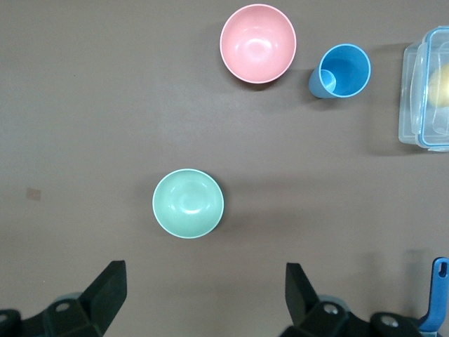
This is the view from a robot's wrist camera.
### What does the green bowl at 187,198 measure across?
About 13.6 cm.

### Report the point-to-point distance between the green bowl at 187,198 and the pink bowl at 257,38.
About 33.9 cm.

